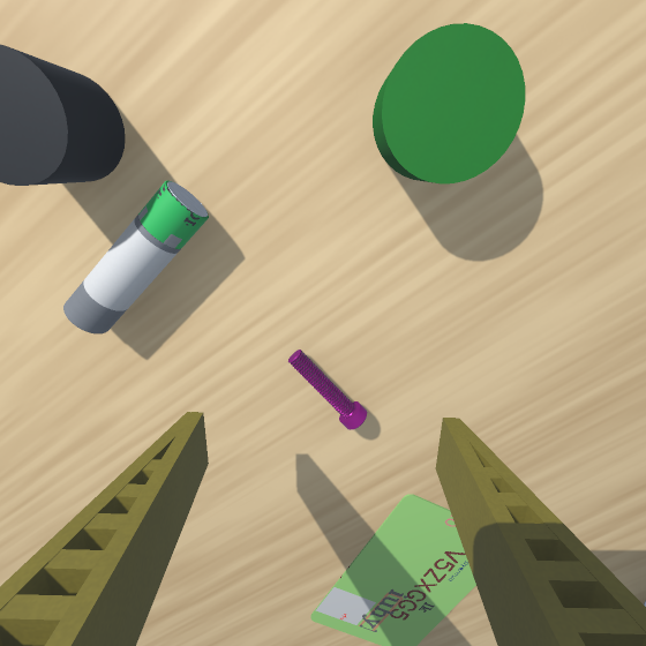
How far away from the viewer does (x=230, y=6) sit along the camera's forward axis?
9.9cm

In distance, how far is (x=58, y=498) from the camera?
0.159 m

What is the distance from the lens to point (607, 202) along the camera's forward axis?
0.378 ft

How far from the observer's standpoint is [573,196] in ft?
0.376

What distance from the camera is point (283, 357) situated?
13.5 centimetres

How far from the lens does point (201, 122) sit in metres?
0.109

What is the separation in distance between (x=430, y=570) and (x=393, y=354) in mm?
105

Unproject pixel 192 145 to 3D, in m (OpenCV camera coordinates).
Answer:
(-0.037, -0.050, 0.111)

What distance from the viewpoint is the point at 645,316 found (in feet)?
0.419

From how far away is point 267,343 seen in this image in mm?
133

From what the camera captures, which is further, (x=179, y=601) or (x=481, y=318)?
(x=179, y=601)

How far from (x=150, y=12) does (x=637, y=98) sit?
0.422ft

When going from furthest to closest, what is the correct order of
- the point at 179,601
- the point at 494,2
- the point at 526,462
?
the point at 179,601 > the point at 526,462 > the point at 494,2

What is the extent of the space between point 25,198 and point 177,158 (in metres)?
0.048

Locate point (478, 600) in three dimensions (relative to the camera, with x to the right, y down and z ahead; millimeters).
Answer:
(70, 125, 178)

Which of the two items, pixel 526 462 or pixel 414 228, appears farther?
pixel 526 462

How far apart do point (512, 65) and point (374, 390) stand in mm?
99
